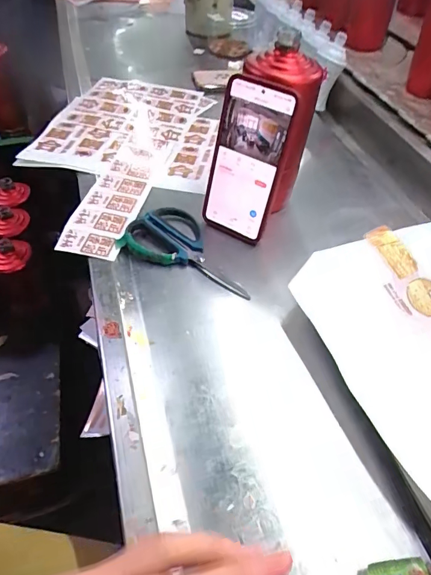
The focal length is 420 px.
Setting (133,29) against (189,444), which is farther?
(133,29)

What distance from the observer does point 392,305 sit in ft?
1.395

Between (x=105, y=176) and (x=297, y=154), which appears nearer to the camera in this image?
(x=297, y=154)

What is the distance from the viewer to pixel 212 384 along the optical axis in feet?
1.232

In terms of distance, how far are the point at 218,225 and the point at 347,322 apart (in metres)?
0.197

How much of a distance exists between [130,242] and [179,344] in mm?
145

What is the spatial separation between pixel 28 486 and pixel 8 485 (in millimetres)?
30

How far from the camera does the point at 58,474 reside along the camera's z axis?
699mm

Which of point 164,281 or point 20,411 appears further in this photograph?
point 20,411

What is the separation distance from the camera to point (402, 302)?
1.408 ft

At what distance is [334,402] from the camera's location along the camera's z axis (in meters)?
0.398

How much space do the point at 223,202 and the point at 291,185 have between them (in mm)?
99

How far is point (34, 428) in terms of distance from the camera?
0.747 m

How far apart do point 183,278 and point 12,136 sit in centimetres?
72.3

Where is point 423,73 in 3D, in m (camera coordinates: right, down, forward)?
(0.370, -0.381, 0.753)

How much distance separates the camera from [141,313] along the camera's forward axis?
427 millimetres

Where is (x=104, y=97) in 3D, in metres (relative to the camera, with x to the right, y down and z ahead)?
(-0.194, -0.332, 0.740)

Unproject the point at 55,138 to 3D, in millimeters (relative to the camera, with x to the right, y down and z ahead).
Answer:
(-234, -216, 617)

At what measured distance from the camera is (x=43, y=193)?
1002 millimetres

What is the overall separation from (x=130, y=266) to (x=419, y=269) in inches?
12.22

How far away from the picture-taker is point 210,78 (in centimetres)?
82.3

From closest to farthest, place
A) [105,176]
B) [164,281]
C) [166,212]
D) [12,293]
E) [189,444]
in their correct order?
[189,444] → [164,281] → [166,212] → [105,176] → [12,293]

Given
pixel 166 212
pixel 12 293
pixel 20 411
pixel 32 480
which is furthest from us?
pixel 12 293
